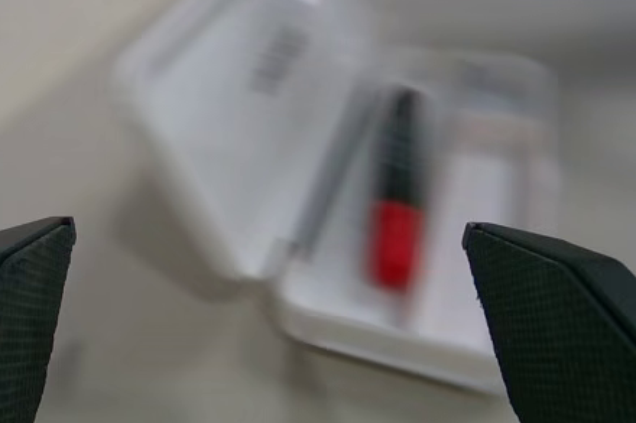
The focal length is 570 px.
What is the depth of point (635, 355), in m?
0.062
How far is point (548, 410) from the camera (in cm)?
7.6
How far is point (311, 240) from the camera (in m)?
0.214
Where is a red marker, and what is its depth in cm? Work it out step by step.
Location: (393, 243)
Opposite edges: (375, 187), (420, 191)
Span in pixels = √((420 − 375)² + (191 − 187)²) = 45 px
Real span ≈ 1.7 cm
Depth = focal length × real span / span in pixels = 570 × 1.7 / 45 = 21.5 cm
